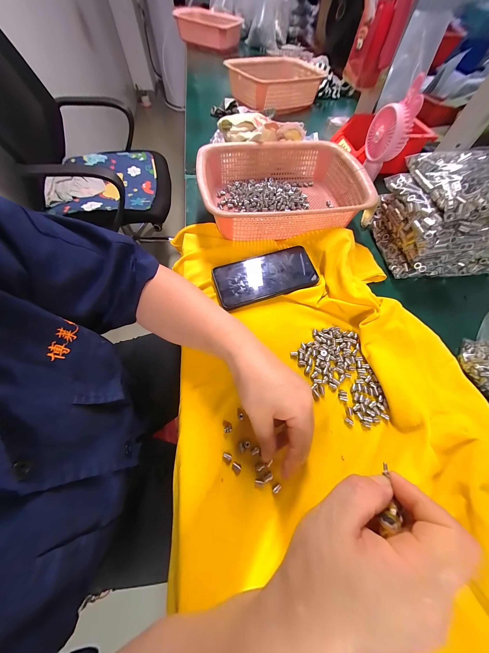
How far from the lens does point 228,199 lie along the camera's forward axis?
0.413 metres

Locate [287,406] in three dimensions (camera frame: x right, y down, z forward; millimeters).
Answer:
(39, 72, 185)

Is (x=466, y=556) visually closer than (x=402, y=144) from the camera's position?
Yes

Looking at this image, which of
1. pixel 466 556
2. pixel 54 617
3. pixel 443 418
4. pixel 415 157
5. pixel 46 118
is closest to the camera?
pixel 466 556

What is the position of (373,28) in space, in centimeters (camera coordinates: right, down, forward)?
(24.0, -55.2, 38.3)

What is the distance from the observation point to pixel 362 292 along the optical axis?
0.302 metres

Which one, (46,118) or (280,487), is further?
(46,118)

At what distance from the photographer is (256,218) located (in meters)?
0.323

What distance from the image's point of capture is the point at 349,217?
0.358m

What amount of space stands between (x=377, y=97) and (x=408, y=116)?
0.231m

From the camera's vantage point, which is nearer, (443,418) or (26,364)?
(26,364)

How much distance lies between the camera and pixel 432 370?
0.290 meters

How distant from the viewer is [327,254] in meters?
0.341

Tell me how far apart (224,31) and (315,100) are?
599mm

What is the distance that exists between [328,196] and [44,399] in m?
0.548

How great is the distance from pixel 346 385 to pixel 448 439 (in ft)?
0.397

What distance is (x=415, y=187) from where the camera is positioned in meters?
0.318

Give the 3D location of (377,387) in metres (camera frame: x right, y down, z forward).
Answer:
(0.177, 0.082, 0.275)

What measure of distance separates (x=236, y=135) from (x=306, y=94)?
0.422m

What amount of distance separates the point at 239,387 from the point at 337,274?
0.244 m

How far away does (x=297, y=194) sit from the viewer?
0.424 meters

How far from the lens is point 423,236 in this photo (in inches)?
11.40

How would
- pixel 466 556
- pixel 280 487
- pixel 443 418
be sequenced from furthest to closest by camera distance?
pixel 443 418, pixel 280 487, pixel 466 556
